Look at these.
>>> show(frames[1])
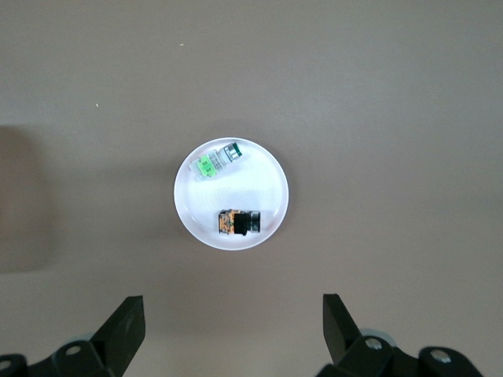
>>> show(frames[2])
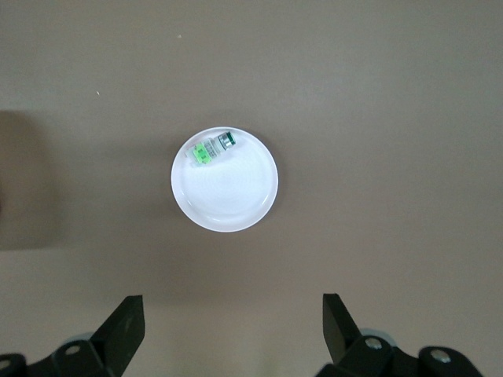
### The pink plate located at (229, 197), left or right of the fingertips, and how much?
left: 29mm

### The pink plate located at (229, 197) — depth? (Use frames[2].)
546mm

